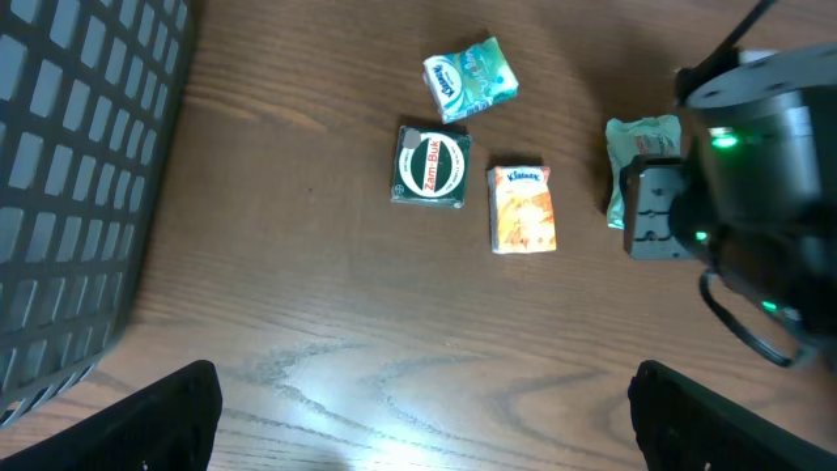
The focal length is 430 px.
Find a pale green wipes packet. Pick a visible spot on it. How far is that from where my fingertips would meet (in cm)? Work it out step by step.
Where the fingertips would meet: pixel (417, 386), depth ≈ 9.5 cm
Pale green wipes packet: pixel (468, 77), depth ≈ 35.7 cm
Forward = object depth - fingertip depth = 35.7 - 9.5 = 26.2 cm
Right of the fingertips ≈ 4.0 cm
Down from the fingertips ≈ -16.7 cm
Total distance = sqrt(forward^2 + right^2 + down^2) = sqrt(26.2^2 + 4.0^2 + (-16.7)^2) = 31.3 cm
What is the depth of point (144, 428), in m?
0.071
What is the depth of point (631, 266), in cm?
39.6
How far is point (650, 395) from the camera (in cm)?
8.7
